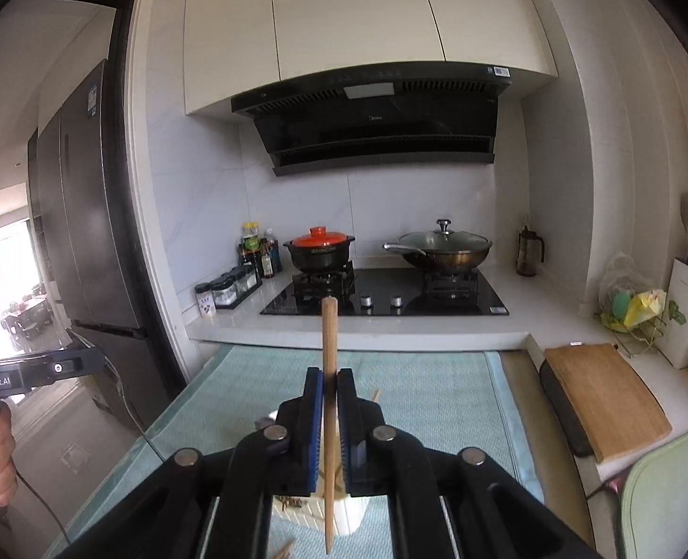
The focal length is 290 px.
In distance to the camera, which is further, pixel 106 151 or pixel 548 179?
pixel 548 179

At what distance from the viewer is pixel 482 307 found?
0.777 meters

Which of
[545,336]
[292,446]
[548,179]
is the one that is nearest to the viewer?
[292,446]

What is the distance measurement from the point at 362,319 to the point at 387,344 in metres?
0.113

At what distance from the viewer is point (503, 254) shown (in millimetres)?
1118

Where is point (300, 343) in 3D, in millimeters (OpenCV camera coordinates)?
(-116, 173, 763)

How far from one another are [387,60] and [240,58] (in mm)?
479

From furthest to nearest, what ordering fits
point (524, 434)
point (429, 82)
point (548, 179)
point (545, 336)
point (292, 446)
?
point (548, 179)
point (429, 82)
point (545, 336)
point (524, 434)
point (292, 446)

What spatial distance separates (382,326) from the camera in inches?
29.27

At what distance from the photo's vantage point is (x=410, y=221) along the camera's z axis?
3.851ft

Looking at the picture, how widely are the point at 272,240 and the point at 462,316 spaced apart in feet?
2.851

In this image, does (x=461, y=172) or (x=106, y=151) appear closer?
(x=106, y=151)

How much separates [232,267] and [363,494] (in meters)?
1.189

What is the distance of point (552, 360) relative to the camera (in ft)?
1.574

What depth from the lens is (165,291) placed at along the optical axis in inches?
30.21

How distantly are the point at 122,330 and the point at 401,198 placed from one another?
1.253 meters

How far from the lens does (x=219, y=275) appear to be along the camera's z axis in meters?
1.058

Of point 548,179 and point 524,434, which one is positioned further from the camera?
point 548,179

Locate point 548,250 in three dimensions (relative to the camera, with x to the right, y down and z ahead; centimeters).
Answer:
(76.4, -12.3, 88.4)

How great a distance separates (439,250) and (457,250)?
0.055 m

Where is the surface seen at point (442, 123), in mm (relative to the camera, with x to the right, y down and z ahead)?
(352, -553, 874)

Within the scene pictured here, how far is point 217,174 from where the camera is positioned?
1.035 metres

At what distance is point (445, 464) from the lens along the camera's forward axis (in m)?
0.065
